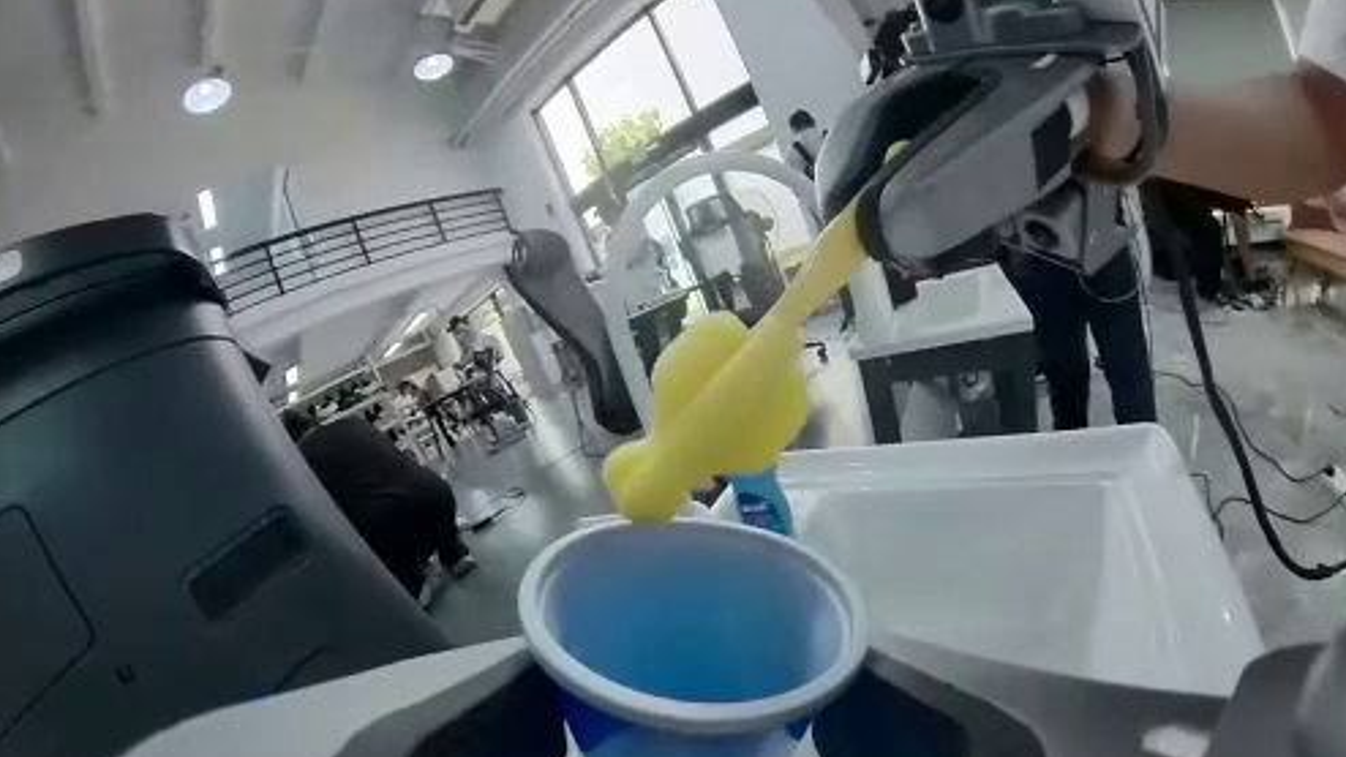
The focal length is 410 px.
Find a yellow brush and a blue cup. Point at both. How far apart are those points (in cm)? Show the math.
Yellow brush: at (726, 385), depth ≈ 8.7 cm
Blue cup: at (690, 643), depth ≈ 11.8 cm
Offset in the image plane ≈ 7.5 cm
Depth offset = 11.8 − 8.7 = 3.1 cm
Straight-line distance = √(offset in the image plane² + depth offset²) = √(7.5² + 3.1²) = 8.1 cm
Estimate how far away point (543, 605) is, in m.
0.096
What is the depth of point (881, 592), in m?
0.339
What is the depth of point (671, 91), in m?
4.013
